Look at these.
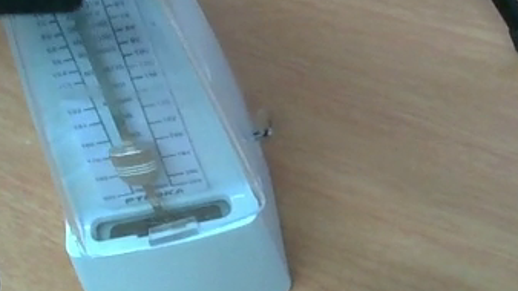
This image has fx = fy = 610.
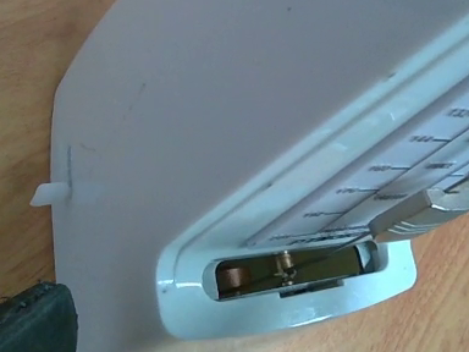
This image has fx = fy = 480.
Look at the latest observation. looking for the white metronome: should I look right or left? Right.
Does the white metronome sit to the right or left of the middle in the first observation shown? Left.
